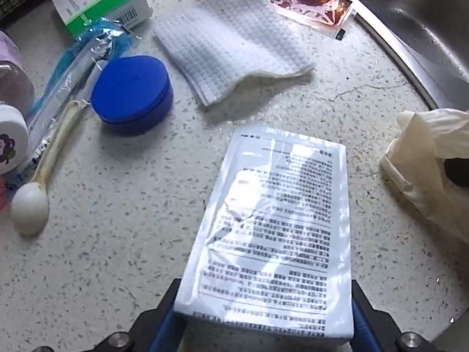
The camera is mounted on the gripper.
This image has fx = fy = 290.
Of the flat white printed packet and the sauce sachet, the one farther from the camera is the sauce sachet.
The real width of the flat white printed packet is roughly 2.2 in.
The distance separating the white paper towel @ (x=231, y=36) and the sauce sachet @ (x=307, y=2) is roughly 3.0 in.
In this photo, of the speckled counter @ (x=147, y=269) and the white paper towel, the one closer to the camera is the speckled counter.
